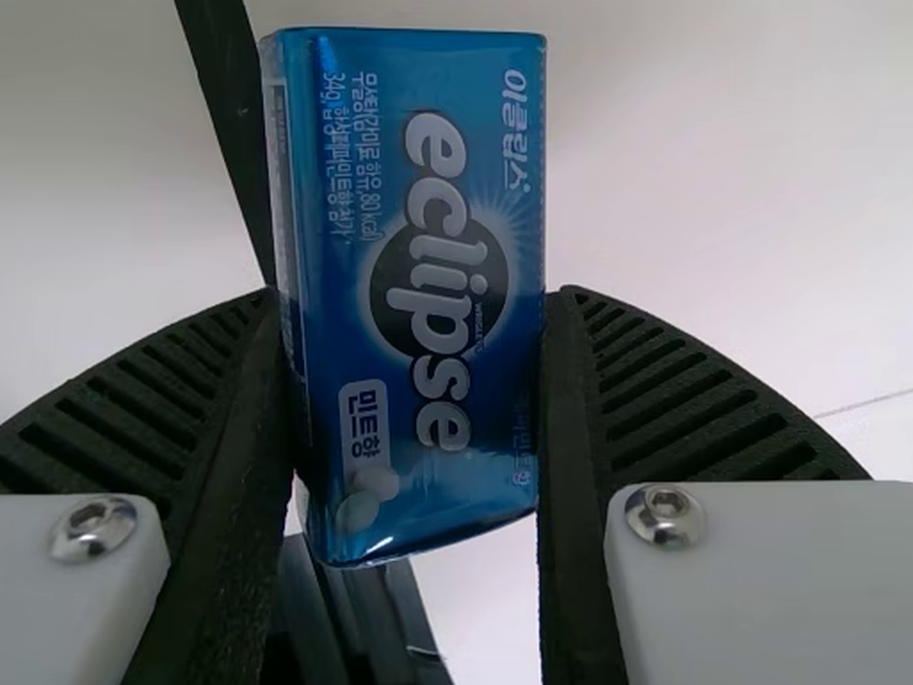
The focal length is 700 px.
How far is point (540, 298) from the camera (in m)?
0.10
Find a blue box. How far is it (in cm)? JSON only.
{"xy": [404, 132], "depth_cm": 9.1}
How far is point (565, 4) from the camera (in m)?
0.20
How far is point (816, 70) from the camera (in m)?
0.20
